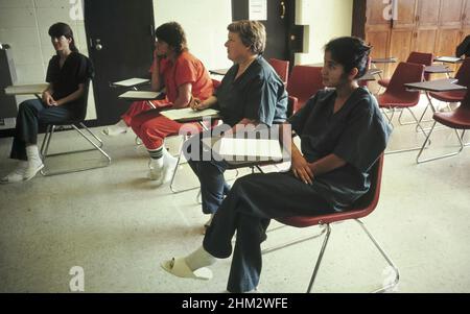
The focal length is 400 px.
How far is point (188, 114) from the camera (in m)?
2.260
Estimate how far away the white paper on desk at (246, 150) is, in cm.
166.3
